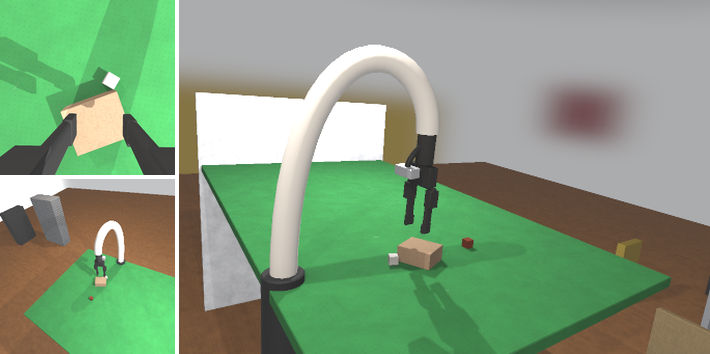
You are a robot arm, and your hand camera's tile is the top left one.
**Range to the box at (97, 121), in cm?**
19.3

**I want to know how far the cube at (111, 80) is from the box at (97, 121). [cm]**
7.1

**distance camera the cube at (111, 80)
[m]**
0.207

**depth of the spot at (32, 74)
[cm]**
23.8

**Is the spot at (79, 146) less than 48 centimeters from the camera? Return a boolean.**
true

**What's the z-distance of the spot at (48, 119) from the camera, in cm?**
24.1

